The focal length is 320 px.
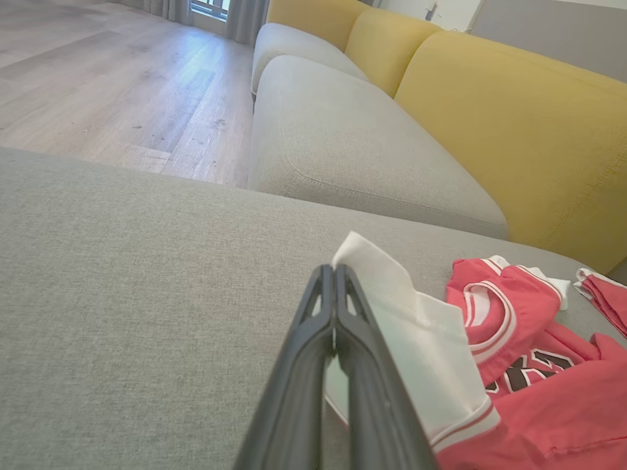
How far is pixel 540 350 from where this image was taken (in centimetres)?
26.4

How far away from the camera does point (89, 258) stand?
23.1cm

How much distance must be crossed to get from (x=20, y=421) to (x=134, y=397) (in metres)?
0.049

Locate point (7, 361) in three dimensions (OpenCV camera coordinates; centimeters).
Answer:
(-16.0, 6.6, 16.5)

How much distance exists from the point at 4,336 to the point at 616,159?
2.874 feet

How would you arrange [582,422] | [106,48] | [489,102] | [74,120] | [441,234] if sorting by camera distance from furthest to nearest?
[106,48], [74,120], [489,102], [441,234], [582,422]

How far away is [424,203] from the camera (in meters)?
0.611

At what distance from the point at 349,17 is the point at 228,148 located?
1.714m

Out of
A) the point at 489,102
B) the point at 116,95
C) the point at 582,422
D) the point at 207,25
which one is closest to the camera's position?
the point at 582,422

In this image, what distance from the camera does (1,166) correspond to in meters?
0.300

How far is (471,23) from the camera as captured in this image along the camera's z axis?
155.0cm

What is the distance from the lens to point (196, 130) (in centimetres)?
134.1

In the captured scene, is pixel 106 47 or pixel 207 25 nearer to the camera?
pixel 106 47

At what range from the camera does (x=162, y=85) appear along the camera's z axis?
1.620 m

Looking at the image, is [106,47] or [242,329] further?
[106,47]

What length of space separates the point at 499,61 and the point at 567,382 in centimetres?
100.9

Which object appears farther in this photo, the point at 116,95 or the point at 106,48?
the point at 106,48

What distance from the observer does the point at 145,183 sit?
0.341 m

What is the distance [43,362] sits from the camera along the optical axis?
16.9 cm

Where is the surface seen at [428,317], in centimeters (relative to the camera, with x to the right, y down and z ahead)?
(4.8, 3.5, 13.1)

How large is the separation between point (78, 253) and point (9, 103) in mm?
1267

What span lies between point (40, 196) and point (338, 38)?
260.1 cm

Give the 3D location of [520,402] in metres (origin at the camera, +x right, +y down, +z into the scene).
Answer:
(0.148, 0.120, 0.211)
